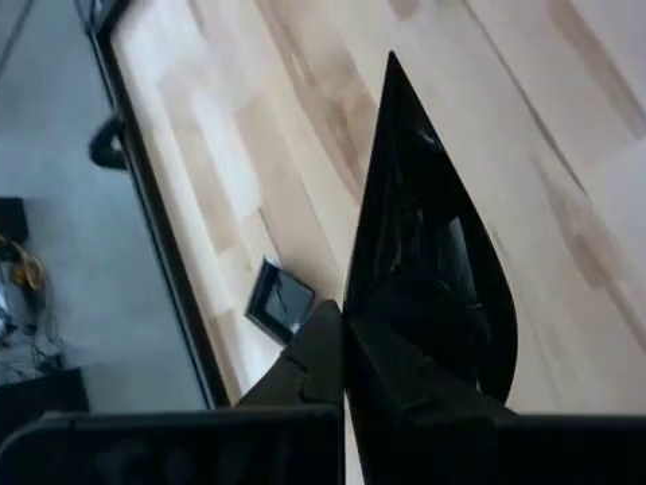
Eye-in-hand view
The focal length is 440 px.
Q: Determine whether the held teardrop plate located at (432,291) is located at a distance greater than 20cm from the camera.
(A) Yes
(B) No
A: B
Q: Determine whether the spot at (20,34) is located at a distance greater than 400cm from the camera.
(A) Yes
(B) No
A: B
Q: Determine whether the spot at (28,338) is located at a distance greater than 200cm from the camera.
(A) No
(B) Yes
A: B
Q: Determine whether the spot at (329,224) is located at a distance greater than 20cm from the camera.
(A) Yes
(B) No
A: A
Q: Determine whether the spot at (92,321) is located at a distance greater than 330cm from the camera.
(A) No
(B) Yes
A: A
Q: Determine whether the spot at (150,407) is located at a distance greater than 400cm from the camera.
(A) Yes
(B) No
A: B
